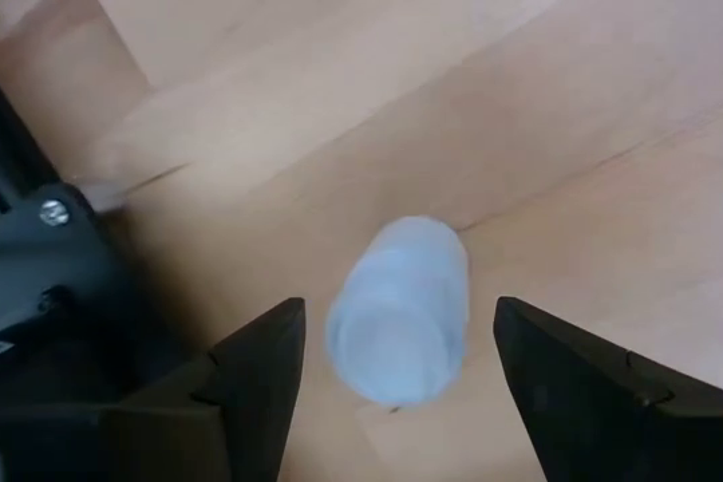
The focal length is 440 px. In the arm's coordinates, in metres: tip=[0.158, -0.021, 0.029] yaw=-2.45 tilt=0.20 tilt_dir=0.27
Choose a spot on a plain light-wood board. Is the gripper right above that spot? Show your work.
Plain light-wood board: at (558, 122)
Where the gripper would land: (398, 321)
Error right in the image ≈ 0.043 m
Error up in the image ≈ 0.049 m
Image right, in the arm's axes = (cos(yaw), sin(yaw)) = (cos(-2.45), sin(-2.45)) = (-0.770, -0.638)
Image up, in the arm's axes = (-sin(yaw), cos(yaw)) = (0.638, -0.770)
Move = error right * image right + error up * image up = 0.043 * (-0.770, -0.638) + 0.049 * (0.638, -0.770) = (-0.002, -0.065) m
Goal = tip + move = (0.158, -0.021) + (-0.002, -0.065) = (0.156, -0.086) m
Length of the move = sqrt((-0.002)^2 + (-0.065)^2) = 0.065 m
Lined up (within 0.02 m)? 0.065 >= 0.02, so no
